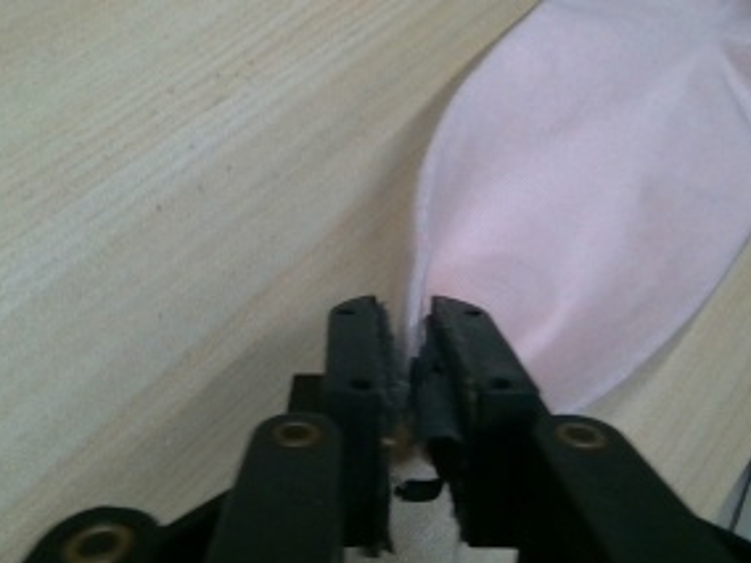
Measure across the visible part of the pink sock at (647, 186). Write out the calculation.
Physical size ≈ 7.5 cm
Edge pixels: (499, 44), (728, 264)
Size in pixels = sqrt((728 - 499)^2 + (264 - 44)^2) = 318 px
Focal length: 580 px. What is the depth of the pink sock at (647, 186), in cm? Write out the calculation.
Distance = focal length * physical size / size in pixels = 580 * 7.5 / 318 = 13.7 cm
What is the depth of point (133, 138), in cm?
12.4
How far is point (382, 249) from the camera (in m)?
0.125
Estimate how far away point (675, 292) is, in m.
0.130
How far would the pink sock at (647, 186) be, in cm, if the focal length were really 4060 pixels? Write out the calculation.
Distance = focal length * physical size / size in pixels = 4060 * 7.5 / 318 = 95.8 cm
